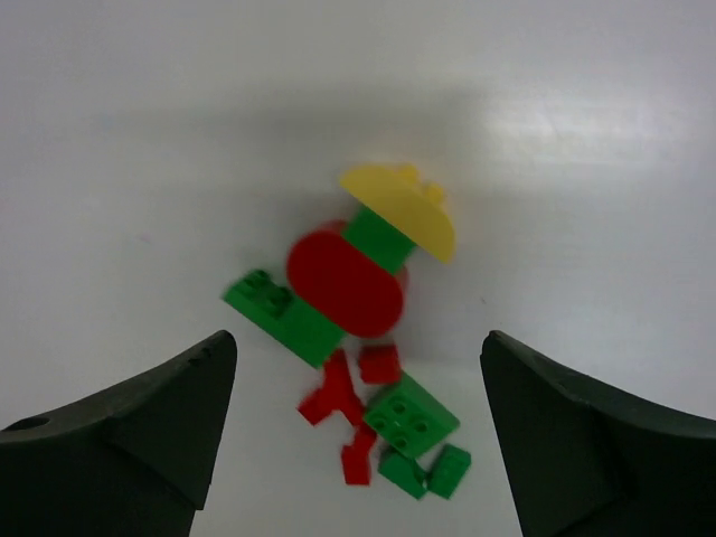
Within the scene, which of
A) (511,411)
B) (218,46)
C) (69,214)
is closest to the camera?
(511,411)

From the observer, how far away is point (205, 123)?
0.764 ft

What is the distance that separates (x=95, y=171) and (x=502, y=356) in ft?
0.812

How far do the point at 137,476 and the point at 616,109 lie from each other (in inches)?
8.81

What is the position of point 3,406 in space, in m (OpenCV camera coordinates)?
(-0.268, 0.101, 0.325)

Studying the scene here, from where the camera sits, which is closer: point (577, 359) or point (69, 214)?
point (577, 359)

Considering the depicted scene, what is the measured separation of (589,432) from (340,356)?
184 millimetres

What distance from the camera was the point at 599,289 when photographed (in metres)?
0.221

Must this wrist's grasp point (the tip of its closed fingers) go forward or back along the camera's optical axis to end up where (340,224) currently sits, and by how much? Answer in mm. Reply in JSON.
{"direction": "forward", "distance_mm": 78}

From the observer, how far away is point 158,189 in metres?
0.249

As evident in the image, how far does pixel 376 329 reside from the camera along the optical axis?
8.54 inches

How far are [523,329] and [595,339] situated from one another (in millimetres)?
37

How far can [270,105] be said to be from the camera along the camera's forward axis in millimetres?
224

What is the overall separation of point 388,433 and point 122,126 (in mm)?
226

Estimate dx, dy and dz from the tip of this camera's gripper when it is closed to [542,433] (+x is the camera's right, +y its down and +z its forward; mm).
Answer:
(42, 13, -50)

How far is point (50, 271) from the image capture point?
280 mm

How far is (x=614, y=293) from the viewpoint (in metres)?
0.220

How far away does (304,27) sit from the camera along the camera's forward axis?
0.688 ft

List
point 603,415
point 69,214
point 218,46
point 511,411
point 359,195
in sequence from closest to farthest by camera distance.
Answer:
point 603,415 < point 511,411 < point 359,195 < point 218,46 < point 69,214

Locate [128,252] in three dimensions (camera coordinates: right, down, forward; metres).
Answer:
(-0.143, -0.012, 0.265)

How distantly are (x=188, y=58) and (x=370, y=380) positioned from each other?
19.5 centimetres

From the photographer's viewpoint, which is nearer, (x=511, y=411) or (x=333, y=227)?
(x=511, y=411)

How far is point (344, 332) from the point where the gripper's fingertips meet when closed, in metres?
0.073

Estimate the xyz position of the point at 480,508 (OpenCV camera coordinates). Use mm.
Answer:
(74, 149, 274)

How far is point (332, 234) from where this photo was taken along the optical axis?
0.207 meters

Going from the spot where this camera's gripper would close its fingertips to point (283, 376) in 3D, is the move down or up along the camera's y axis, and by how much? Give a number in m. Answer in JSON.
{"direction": "down", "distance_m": 0.042}
